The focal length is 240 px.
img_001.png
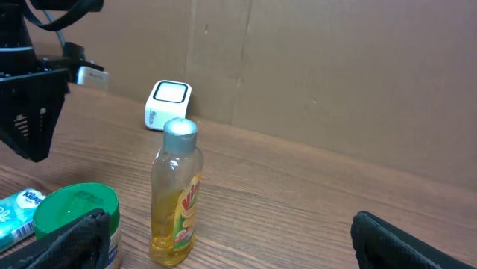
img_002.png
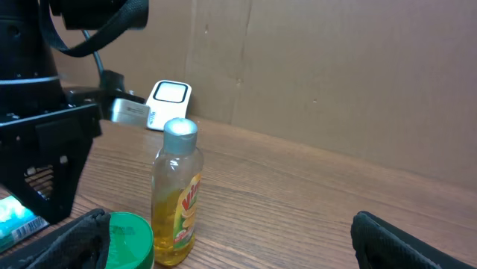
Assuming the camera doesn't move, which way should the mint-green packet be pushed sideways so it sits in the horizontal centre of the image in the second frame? Right
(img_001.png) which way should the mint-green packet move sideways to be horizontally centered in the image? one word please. Right
